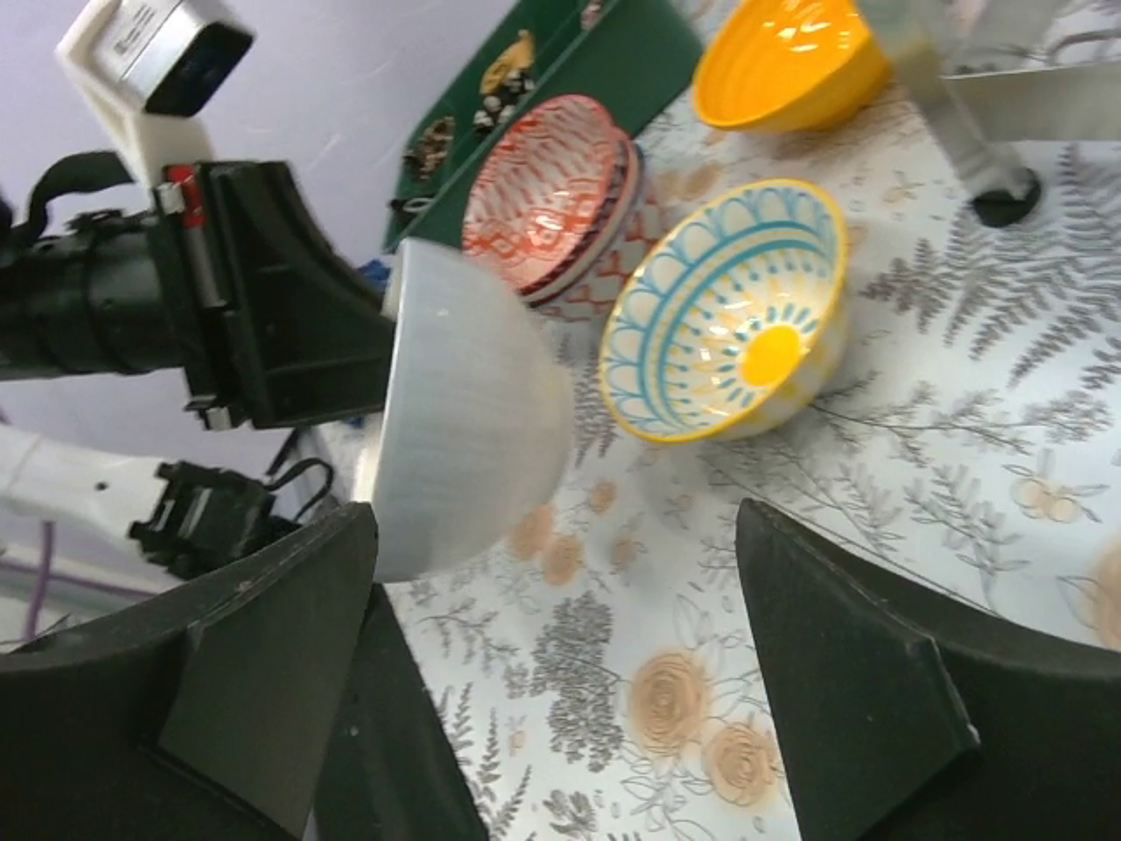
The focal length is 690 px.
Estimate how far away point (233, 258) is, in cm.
24.6
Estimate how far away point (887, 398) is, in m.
0.265
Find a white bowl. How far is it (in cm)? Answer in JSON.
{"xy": [468, 442], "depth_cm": 19.9}
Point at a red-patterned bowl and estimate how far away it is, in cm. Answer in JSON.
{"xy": [538, 193], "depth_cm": 43.8}
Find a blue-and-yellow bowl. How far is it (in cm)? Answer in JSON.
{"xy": [726, 333], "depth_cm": 33.1}
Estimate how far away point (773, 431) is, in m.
0.300
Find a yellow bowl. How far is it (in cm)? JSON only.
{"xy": [792, 65], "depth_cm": 38.0}
